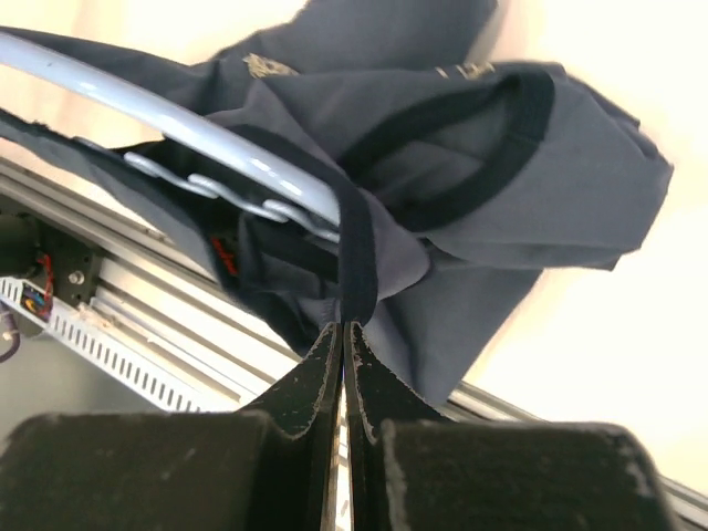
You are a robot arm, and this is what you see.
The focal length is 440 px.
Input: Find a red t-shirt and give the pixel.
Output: Not in view.
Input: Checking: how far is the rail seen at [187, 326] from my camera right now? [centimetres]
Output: 38.8
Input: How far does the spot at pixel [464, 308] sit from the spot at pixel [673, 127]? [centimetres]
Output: 15.5
